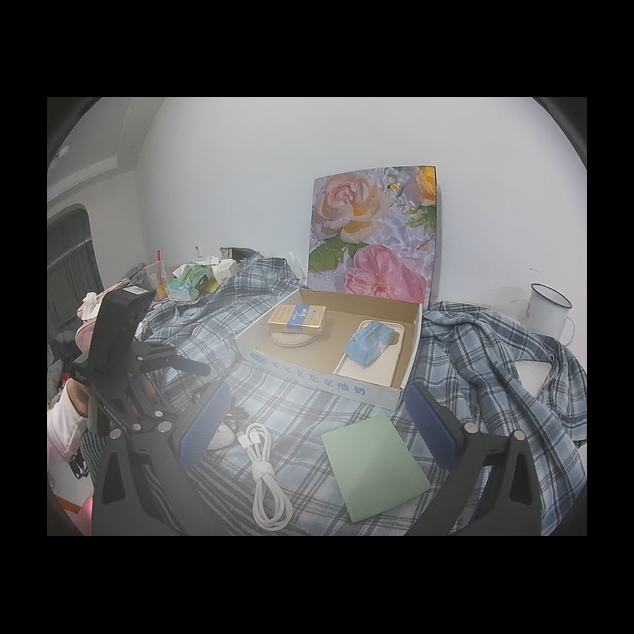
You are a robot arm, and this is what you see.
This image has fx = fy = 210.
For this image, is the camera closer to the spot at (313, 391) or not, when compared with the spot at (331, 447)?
nope
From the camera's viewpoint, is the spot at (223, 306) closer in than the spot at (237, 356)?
nope
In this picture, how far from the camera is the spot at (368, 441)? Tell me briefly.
Looking through the camera, the spot at (368, 441) is about 0.166 metres away.
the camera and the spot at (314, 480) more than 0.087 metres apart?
yep
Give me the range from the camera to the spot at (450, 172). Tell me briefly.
Measured from the camera, the spot at (450, 172) is 0.275 metres away.
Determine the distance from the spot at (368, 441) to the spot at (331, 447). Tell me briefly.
The Euclidean distance from the spot at (368, 441) to the spot at (331, 447) measures 0.035 metres.
